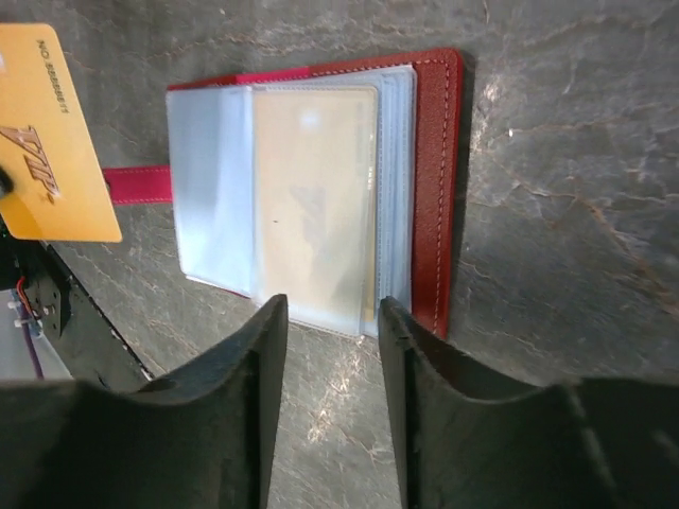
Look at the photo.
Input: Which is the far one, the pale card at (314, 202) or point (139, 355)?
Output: Point (139, 355) is the farther one.
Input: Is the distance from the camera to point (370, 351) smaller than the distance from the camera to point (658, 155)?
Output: No.
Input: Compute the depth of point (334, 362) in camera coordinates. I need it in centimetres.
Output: Maybe 19.0 centimeters.
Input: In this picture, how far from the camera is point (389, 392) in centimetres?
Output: It's 11.8 centimeters away.
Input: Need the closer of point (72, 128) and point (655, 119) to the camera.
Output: Point (655, 119) is nearer.
